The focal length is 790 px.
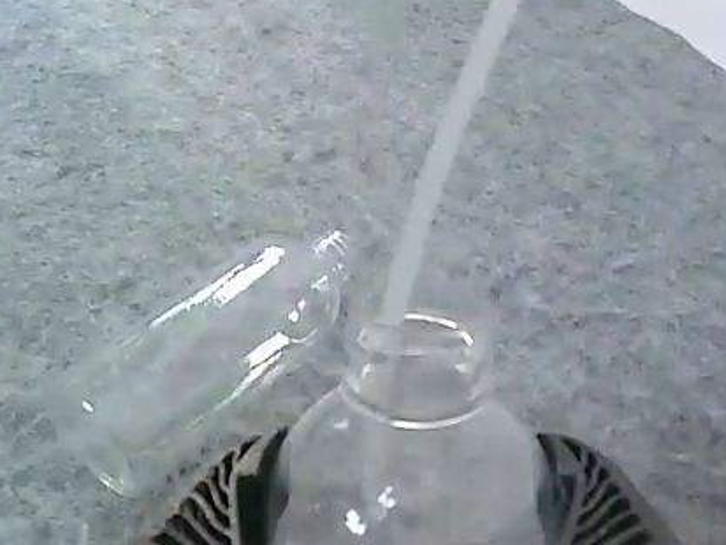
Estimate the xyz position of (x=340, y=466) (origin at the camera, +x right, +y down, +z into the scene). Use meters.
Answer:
(-0.003, 0.028, 0.115)

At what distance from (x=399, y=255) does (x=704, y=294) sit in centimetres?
13.0

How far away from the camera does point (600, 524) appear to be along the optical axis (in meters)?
0.099

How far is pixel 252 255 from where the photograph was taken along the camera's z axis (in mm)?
313

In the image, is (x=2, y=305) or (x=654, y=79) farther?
(x=654, y=79)

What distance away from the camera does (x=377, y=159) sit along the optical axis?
35.7 cm

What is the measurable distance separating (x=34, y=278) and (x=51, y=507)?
0.090 metres

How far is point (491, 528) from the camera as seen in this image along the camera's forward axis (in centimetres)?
11.4

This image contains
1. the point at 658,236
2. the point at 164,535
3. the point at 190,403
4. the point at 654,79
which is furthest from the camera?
the point at 654,79

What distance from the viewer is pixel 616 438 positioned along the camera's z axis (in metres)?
0.271

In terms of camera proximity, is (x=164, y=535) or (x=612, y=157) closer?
(x=164, y=535)

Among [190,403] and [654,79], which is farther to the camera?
[654,79]

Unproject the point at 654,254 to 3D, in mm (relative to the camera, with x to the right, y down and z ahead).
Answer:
(127, -8, 334)

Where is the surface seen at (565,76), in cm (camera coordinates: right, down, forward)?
(10.7, -10.5, 41.7)

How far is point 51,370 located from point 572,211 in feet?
0.711

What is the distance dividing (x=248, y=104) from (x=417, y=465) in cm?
28.8

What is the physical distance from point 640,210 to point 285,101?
172 mm

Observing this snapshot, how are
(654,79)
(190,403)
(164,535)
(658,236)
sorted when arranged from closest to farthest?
(164,535) → (190,403) → (658,236) → (654,79)

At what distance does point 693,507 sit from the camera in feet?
0.841

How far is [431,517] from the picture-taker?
114 mm

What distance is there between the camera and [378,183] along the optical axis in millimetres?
346

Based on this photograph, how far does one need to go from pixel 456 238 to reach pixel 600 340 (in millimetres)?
73

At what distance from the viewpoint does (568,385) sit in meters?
0.285
